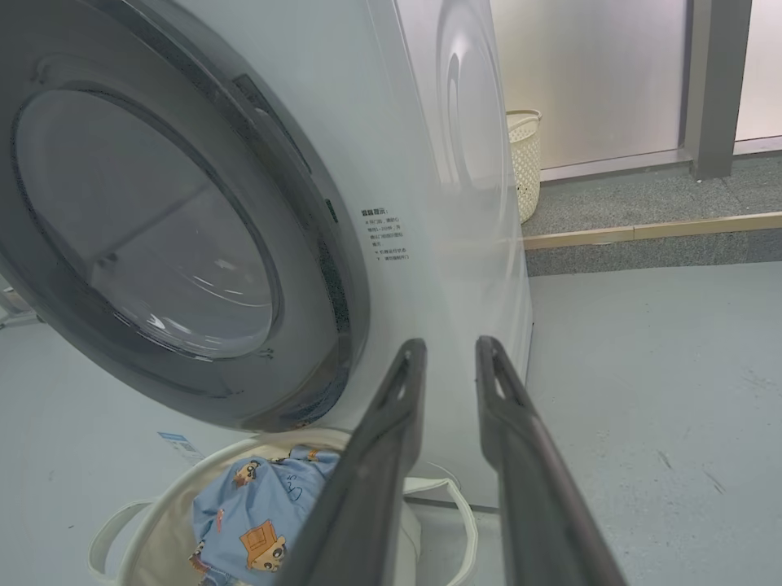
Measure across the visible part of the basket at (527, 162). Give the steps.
Real span ≈ 25.6 cm
Edge pixels: (523, 110), (532, 212)
Span in the image = √((532 - 523)² + (212 - 110)²) = 102 px
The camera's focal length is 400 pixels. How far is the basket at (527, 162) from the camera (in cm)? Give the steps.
Distance = focal length × real span / span in the image = 400 × 25.6 / 102 = 100.4 cm
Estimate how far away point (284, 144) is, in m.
0.29
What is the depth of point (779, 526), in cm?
49.3
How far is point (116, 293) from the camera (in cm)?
50.3
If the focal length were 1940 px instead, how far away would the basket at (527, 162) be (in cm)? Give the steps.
Distance = focal length × real span / span in the image = 1940 × 25.6 / 102 = 486.9 cm
